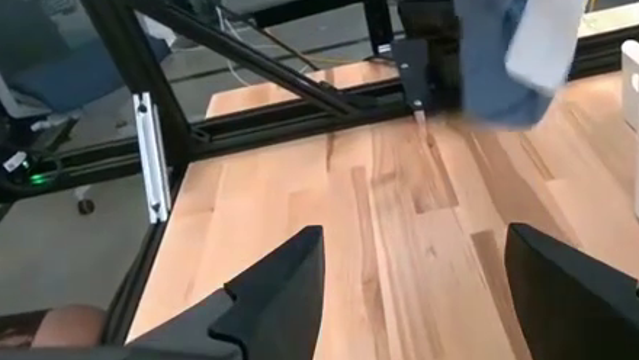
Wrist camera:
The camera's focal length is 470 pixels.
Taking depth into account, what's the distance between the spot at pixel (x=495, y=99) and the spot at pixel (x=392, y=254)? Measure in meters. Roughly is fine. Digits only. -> 0.19
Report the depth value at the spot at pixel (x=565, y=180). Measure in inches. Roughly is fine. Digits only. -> 17
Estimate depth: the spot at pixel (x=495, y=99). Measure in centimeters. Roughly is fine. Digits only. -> 29
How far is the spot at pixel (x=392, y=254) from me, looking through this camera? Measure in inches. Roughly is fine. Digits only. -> 17
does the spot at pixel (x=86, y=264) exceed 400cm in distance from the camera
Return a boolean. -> false
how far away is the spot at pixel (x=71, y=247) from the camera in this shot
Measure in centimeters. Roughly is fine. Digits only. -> 201
